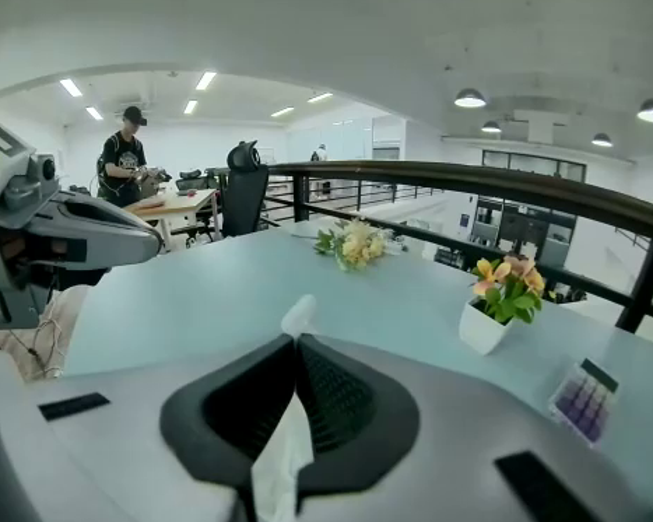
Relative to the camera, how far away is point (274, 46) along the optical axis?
5.827ft

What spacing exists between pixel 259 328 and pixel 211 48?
9.576 ft

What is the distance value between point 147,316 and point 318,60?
3.432 m

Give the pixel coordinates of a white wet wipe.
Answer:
(298,316)

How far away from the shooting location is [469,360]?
26.6 cm

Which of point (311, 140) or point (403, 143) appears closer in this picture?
point (403, 143)

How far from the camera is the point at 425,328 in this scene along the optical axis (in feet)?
1.083

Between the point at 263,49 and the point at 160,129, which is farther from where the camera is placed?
the point at 160,129

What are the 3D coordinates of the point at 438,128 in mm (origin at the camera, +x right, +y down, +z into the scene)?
(3040, -3375, 4646)

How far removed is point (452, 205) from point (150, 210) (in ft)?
22.831

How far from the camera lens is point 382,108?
3.456 metres

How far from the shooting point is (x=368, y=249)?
511 mm

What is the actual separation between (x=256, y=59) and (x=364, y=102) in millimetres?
2125

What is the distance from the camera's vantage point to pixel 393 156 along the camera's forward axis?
15.432ft

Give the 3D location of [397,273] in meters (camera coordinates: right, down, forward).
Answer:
(0.168, 0.031, 0.495)

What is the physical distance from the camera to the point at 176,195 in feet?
6.154

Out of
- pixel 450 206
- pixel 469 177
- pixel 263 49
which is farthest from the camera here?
pixel 450 206

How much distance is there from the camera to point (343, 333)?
319 mm
